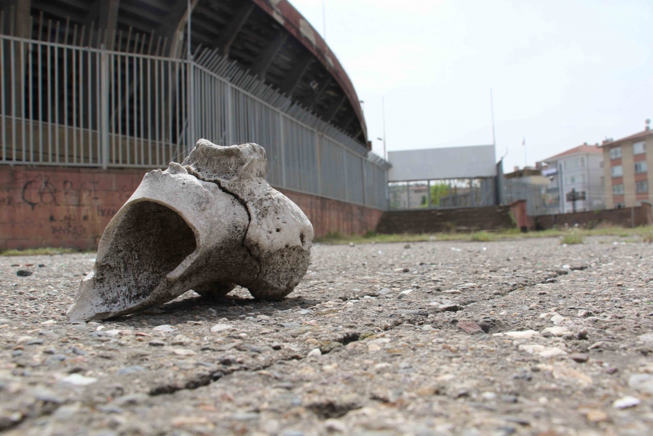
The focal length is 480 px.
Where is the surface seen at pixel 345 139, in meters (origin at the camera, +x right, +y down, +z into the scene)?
(0.68, -2.76, 16.80)

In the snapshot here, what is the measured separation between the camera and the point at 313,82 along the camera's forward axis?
18078 mm

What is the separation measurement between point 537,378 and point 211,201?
1759 millimetres

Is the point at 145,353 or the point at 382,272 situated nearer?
the point at 145,353

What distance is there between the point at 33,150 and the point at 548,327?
8508mm

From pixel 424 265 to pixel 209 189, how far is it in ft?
10.6

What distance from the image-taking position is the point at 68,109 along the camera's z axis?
12000mm

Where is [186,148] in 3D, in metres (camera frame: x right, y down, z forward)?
(-2.44, -1.21, 8.31)

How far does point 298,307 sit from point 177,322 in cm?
72

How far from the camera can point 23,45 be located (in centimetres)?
812

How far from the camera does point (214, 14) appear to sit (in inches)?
498

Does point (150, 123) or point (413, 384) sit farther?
point (150, 123)

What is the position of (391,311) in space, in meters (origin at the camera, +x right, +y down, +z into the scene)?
(0.35, 0.51, 2.58)

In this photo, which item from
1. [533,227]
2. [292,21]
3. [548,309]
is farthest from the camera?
[533,227]

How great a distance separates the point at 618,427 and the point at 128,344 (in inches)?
64.0

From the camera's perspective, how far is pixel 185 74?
30.8 feet

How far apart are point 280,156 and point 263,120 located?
1.00m

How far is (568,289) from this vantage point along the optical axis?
10.6ft

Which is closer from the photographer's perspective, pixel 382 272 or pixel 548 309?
pixel 548 309

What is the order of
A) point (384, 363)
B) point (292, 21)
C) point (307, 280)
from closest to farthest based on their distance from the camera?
1. point (384, 363)
2. point (307, 280)
3. point (292, 21)

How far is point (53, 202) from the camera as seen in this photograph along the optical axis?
800cm

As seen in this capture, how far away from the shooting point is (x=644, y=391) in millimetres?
1348

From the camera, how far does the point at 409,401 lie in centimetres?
134
